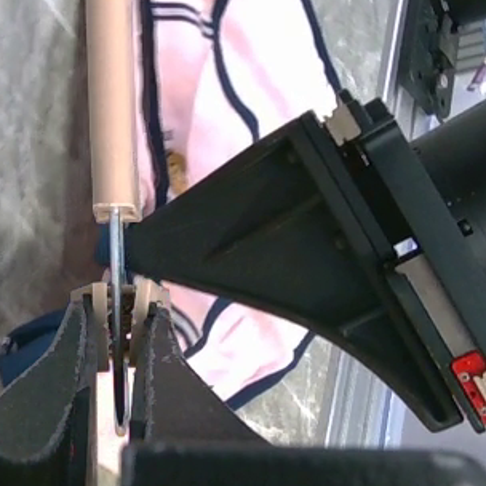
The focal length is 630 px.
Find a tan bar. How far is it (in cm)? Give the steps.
Pixel: (122, 186)
Edges: (87, 40), (133, 39)
Span in pixels = sqrt((133 - 87)**2 + (40 - 39)**2) = 46 px
Actual span ~ 1.1 cm
Distance from the camera = focal length * actual span / span in pixels = 630 * 1.1 / 46 = 15.1 cm
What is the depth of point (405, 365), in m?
0.182
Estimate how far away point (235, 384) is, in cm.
31.6
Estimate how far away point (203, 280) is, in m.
0.212
